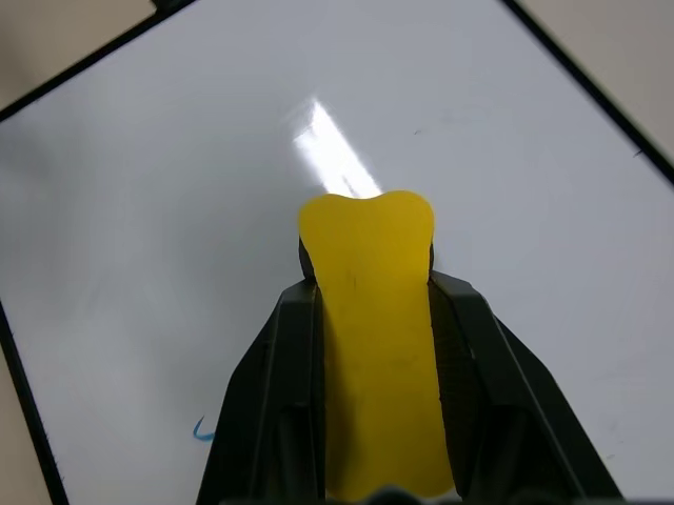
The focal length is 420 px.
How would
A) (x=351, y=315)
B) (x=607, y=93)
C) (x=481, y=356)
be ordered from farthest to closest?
(x=607, y=93)
(x=351, y=315)
(x=481, y=356)

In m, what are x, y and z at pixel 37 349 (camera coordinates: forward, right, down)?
(0.139, -0.099, 0.033)

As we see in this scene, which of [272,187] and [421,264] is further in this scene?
[272,187]

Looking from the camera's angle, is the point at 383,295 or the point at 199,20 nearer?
the point at 383,295

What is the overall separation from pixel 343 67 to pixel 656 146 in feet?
0.341

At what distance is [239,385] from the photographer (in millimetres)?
66

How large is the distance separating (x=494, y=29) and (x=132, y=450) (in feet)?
0.602

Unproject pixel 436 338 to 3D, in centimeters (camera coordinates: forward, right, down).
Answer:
(8.7, 2.2, 1.8)

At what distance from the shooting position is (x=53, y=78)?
0.527 feet

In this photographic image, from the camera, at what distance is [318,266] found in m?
0.095

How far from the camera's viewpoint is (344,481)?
79 millimetres

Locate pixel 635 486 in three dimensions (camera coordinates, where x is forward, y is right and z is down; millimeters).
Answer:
(112, 82, 64)

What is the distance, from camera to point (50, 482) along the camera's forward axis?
0.424 feet

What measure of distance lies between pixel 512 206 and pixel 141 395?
13.2cm

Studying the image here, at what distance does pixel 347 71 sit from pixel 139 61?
0.079 meters

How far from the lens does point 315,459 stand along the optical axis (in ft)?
0.218

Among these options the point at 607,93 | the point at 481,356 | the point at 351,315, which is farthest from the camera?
the point at 607,93

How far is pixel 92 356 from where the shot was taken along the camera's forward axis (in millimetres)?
136

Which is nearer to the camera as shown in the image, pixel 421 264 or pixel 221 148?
pixel 421 264

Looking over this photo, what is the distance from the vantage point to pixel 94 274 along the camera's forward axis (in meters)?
0.142

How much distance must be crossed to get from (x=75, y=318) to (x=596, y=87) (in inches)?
7.48

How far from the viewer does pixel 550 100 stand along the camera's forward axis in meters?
0.136

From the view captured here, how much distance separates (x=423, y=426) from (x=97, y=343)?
111 millimetres
